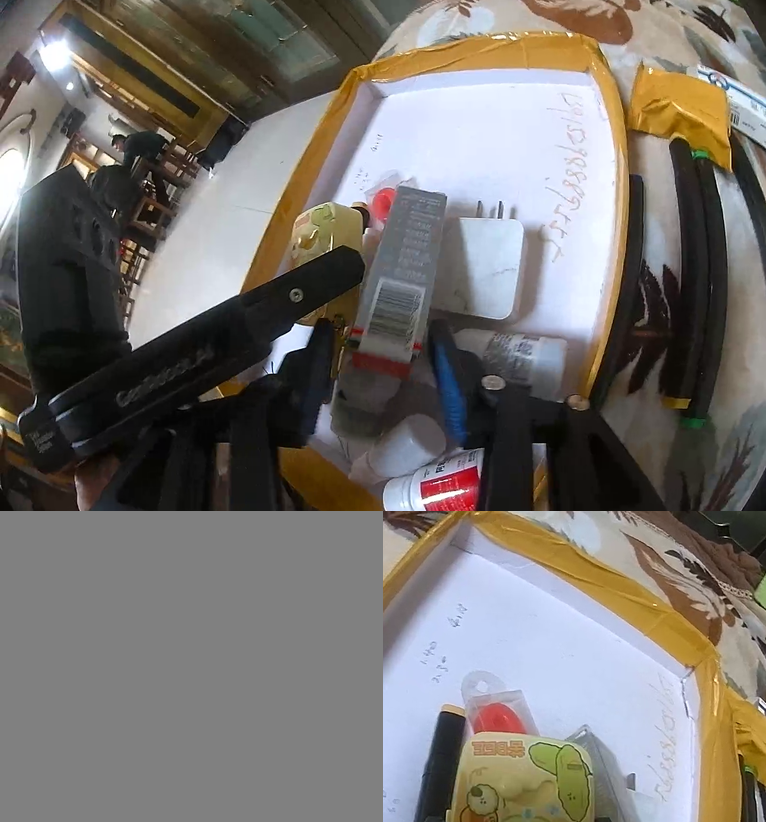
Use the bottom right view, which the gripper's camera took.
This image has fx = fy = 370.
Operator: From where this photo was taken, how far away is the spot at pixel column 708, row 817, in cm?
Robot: It's about 21.3 centimeters away.
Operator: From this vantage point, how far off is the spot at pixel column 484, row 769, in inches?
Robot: The camera is 4.1 inches from the spot at pixel column 484, row 769.
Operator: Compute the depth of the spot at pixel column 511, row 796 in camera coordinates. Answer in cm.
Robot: It's roughly 10.3 centimeters from the lens.
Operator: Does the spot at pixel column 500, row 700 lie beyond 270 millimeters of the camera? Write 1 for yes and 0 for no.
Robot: 0
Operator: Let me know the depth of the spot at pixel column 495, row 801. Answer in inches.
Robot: 4.0 inches.
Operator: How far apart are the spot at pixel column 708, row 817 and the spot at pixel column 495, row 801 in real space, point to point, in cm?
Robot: Looks like 16.8 centimeters.
